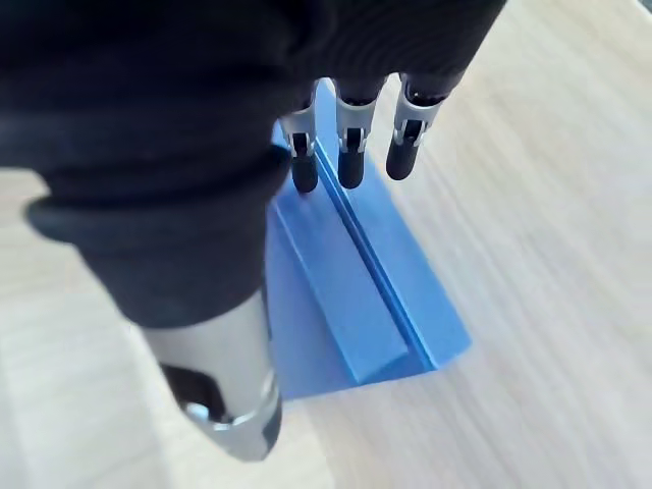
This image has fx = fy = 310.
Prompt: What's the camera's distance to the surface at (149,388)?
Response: ~29.3cm.

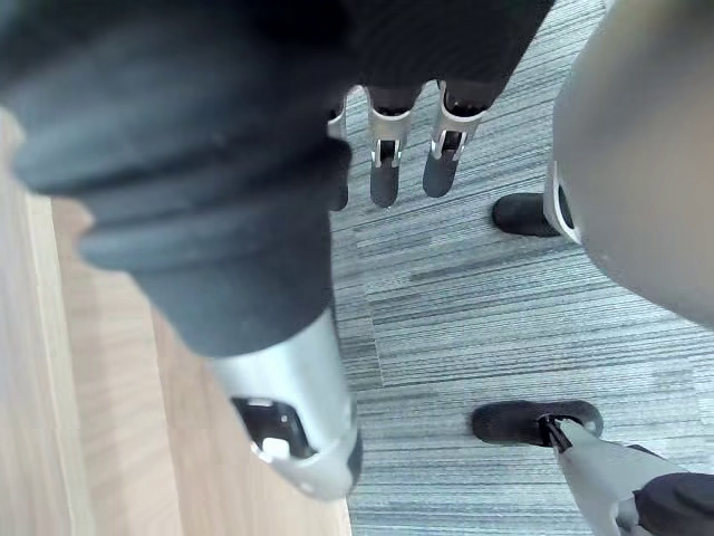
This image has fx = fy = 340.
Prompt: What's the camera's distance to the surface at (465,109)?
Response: ~12.9cm.

